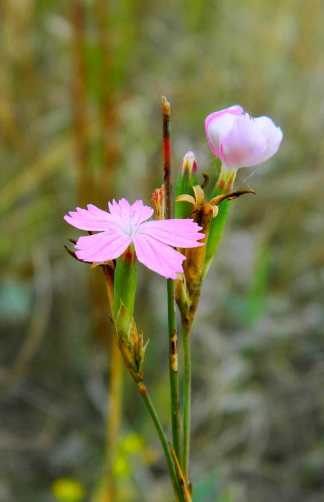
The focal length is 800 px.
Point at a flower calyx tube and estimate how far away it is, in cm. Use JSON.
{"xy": [193, 256], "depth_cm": 14.2}
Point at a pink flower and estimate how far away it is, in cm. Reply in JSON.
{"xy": [136, 234], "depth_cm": 13.2}
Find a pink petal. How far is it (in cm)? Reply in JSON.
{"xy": [173, 232], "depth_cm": 12.9}
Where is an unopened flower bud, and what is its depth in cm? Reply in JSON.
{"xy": [186, 184], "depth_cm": 13.9}
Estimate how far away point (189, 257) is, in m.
0.142
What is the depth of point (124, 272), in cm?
13.5
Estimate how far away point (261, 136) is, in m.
0.137
